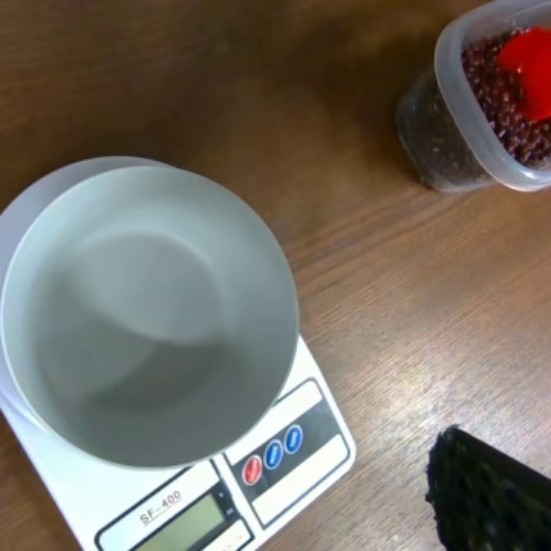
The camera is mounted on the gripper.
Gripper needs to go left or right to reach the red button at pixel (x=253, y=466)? Right.
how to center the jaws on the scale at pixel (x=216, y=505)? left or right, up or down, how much 0.3 cm right and 14.7 cm down.
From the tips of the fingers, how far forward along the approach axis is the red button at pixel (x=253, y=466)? Approximately 12.3 cm.
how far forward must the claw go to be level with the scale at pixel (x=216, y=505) Approximately 10.7 cm.
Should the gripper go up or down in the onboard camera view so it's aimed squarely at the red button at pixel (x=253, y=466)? Down.
